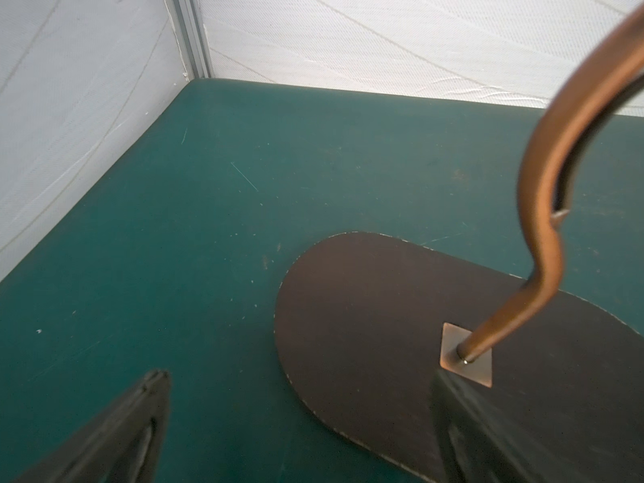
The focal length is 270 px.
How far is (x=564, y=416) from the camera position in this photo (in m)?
0.142

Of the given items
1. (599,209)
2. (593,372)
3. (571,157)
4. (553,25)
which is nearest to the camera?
(571,157)

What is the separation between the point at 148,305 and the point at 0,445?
92 mm

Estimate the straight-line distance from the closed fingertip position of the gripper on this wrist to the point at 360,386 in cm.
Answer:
5.8

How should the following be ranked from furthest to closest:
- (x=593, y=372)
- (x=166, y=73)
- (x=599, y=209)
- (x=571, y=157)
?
(x=166, y=73) > (x=599, y=209) > (x=593, y=372) > (x=571, y=157)

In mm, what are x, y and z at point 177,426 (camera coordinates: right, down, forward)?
(-79, 94, 143)

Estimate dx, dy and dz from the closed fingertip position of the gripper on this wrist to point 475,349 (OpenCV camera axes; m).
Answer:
(0.081, 0.000, 0.042)

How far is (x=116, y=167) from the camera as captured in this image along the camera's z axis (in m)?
0.267

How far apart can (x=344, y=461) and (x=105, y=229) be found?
241 mm

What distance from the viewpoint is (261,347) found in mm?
170

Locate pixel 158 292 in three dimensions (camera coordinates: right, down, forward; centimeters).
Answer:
(-11.9, 3.5, 18.8)

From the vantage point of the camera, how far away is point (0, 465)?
0.417ft

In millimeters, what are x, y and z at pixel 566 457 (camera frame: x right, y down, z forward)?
(108, 90, 132)

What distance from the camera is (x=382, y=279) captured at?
0.595 feet

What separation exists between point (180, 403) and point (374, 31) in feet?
1.326

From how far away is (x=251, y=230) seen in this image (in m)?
0.226

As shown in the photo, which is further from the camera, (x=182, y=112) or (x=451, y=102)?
(x=451, y=102)

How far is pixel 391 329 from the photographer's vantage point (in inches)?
6.36

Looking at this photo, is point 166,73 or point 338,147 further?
point 166,73

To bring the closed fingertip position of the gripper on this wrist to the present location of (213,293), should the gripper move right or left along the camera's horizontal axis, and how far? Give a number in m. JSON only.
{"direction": "left", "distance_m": 0.071}

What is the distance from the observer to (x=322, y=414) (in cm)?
13.4

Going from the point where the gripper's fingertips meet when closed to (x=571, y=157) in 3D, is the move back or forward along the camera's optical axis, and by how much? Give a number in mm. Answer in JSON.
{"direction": "back", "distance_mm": 30}

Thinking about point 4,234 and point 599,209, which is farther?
point 599,209

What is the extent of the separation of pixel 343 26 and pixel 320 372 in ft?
1.215

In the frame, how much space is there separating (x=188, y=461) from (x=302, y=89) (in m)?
0.397

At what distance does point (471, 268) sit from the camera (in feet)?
0.624

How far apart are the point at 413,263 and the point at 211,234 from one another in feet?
0.520
